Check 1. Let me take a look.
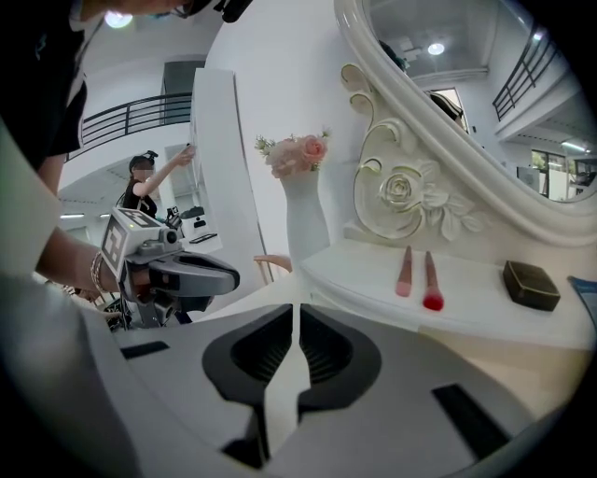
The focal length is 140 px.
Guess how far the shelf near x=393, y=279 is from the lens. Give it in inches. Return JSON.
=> {"value_in": 5.7}
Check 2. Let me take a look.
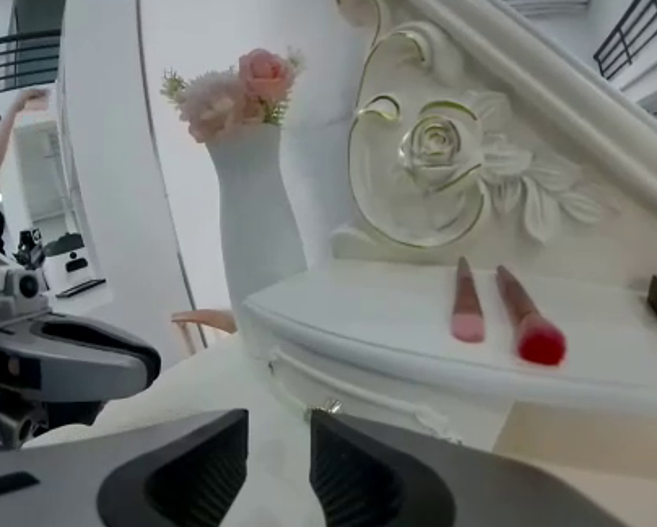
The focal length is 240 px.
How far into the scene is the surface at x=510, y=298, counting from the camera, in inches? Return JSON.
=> {"value_in": 5.2}
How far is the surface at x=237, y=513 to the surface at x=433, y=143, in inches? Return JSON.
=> {"value_in": 11.1}
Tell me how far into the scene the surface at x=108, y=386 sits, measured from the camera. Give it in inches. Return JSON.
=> {"value_in": 3.5}
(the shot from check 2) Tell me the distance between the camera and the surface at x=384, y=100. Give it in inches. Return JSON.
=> {"value_in": 7.8}
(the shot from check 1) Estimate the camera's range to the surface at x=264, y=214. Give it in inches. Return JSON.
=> {"value_in": 30.7}
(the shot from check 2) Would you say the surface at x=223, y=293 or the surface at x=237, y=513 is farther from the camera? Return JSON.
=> {"value": "surface at x=223, y=293"}
